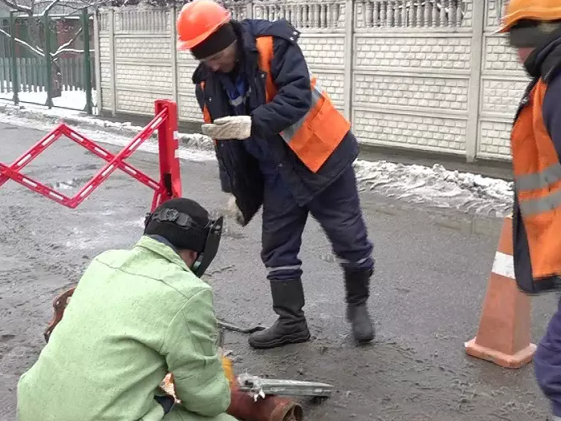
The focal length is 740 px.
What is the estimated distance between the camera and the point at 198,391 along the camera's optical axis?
2361mm

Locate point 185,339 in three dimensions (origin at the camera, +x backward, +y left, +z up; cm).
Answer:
(-224, 29, -39)

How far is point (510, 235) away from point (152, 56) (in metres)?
10.8

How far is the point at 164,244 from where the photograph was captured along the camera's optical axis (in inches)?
94.1

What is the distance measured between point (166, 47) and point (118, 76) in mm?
1703

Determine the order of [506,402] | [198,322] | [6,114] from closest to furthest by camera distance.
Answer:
1. [198,322]
2. [506,402]
3. [6,114]

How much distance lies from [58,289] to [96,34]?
1072 cm

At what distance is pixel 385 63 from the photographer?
398 inches

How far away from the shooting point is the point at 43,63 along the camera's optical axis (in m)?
16.7

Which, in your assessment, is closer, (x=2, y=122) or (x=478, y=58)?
(x=478, y=58)

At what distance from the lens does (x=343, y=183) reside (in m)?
3.88

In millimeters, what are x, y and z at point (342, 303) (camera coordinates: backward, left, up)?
(-4690, -391, -586)

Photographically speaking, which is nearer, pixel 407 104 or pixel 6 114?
pixel 407 104

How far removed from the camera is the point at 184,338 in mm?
2234

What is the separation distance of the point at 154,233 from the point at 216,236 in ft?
0.99

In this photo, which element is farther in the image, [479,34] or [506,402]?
[479,34]

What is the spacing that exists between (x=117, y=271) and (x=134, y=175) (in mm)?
3080

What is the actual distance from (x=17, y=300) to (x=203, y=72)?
2044mm

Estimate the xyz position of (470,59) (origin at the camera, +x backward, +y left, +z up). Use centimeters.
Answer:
(-922, -237, 189)

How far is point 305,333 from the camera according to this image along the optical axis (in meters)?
4.10

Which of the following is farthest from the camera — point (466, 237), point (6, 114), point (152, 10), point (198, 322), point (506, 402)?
point (6, 114)

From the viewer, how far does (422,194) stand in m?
7.88

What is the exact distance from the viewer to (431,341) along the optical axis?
13.5ft
